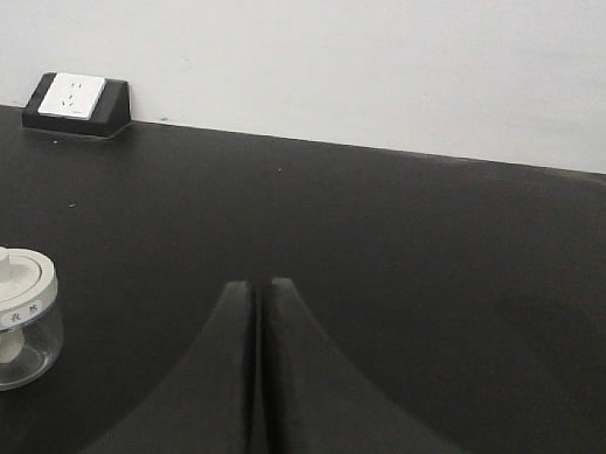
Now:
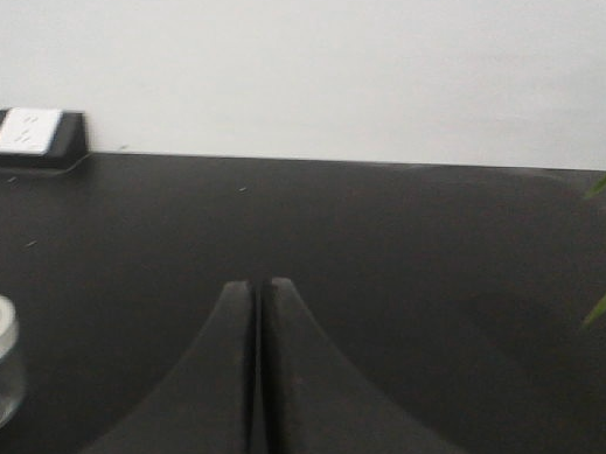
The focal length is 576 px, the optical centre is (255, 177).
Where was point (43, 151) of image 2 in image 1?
[87, 116]
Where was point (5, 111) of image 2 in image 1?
[51, 75]
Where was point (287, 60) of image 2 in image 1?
[335, 43]
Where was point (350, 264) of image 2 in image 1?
[383, 252]
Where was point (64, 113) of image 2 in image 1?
[109, 81]
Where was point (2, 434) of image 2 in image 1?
[38, 384]
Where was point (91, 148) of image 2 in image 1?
[134, 118]
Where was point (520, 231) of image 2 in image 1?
[559, 234]
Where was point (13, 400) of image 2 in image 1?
[50, 353]
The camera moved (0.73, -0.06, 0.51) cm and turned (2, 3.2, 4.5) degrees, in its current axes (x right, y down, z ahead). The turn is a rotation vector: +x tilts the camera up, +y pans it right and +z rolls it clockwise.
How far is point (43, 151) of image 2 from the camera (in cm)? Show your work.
Same point in image 1: (87, 116)
Lens distortion: small
Without the rotation = (87, 116) rotated by (-2, -3.2, -4.5) degrees = (48, 150)
Parallax in x = 48 − 43 = 5 px, too small to triangulate
Estimated depth ≈ 87.5 cm
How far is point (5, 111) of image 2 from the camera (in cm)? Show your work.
Same point in image 1: (51, 75)
Lens distortion: small
Without the rotation = (51, 75) rotated by (-2, -3.2, -4.5) degrees = (8, 111)
Parallax in x = 8 − 5 = 3 px, too small to triangulate
Estimated depth ≈ 93.8 cm
